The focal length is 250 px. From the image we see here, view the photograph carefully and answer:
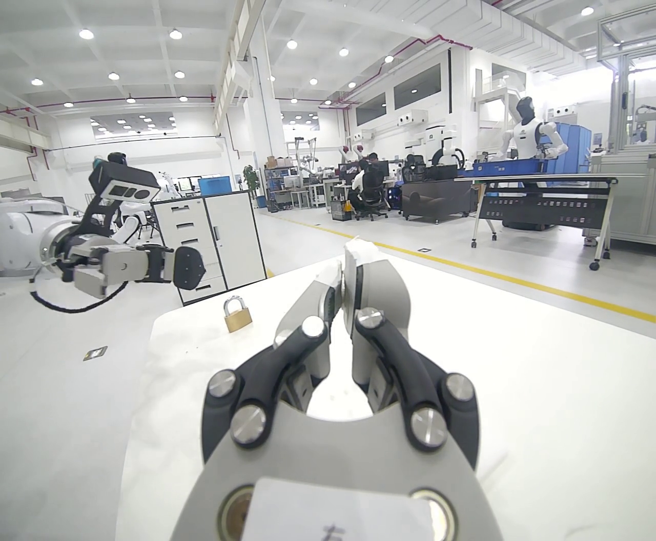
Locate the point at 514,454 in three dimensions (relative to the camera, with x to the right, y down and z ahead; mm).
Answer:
(168, 184, 205)

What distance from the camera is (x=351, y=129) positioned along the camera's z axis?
7642mm

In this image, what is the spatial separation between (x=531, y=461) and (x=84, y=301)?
12.896ft

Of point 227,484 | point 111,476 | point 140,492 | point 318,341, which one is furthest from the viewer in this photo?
point 111,476

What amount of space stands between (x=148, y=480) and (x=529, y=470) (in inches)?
14.14

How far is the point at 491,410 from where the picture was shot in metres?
0.250

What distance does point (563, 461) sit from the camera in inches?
7.43

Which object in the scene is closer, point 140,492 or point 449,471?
point 449,471

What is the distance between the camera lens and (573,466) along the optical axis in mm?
183

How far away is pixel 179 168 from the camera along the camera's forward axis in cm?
643.6

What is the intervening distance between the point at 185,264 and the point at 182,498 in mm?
250

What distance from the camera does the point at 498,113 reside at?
5.426 m

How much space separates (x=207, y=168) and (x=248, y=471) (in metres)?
7.886

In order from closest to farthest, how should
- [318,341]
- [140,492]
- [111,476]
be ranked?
[318,341], [140,492], [111,476]

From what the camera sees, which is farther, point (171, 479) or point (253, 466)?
point (171, 479)

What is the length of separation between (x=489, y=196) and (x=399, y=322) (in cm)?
335.2

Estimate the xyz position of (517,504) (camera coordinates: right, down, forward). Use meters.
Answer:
(0.148, 0.199, 0.169)

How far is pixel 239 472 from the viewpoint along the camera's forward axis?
57 mm

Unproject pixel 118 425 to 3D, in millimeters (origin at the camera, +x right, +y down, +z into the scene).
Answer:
(-1073, 864, 1103)

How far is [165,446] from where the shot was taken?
25.3 centimetres

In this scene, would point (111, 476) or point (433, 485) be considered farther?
point (111, 476)

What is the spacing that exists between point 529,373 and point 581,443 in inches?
3.68

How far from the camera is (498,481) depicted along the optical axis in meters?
0.187
